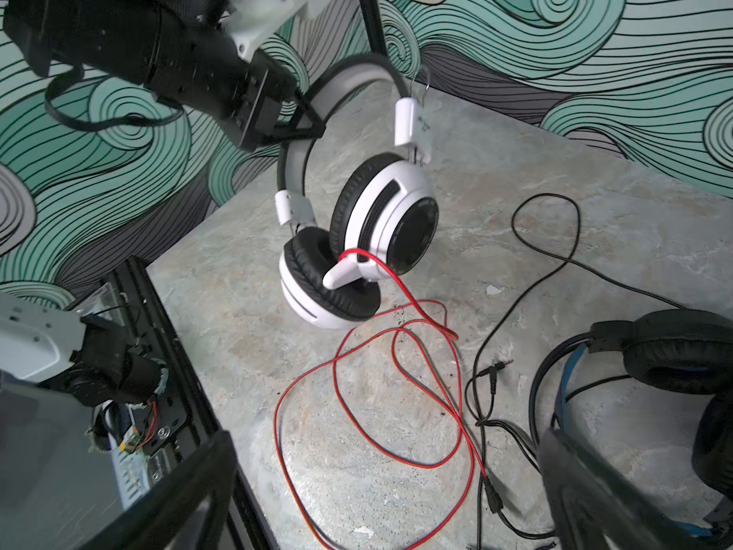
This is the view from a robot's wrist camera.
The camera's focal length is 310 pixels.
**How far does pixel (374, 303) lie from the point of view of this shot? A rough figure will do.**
Around 26 cm

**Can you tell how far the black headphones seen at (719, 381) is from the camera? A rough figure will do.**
Around 27 cm

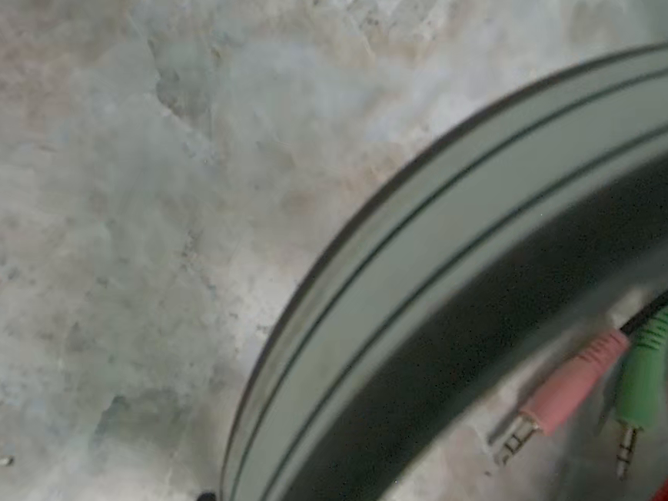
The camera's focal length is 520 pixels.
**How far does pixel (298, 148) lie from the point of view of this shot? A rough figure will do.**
Around 11 cm

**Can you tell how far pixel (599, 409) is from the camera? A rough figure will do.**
Around 17 cm

